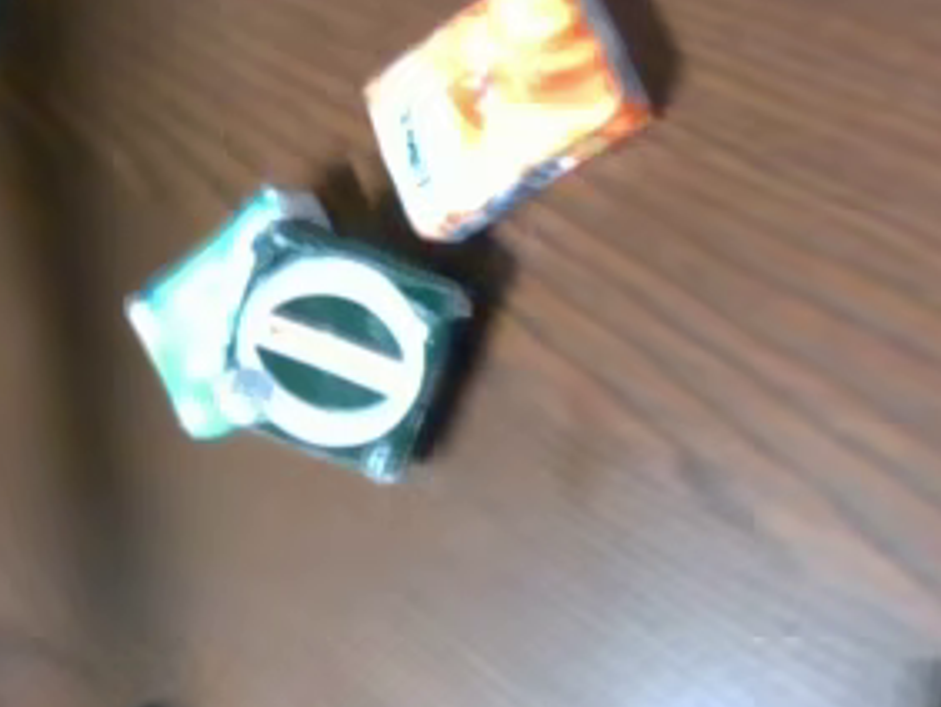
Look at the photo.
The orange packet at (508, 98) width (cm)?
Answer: 5.4 cm
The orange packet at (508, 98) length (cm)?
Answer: 7.7 cm
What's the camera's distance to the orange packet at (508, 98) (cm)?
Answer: 29.9 cm
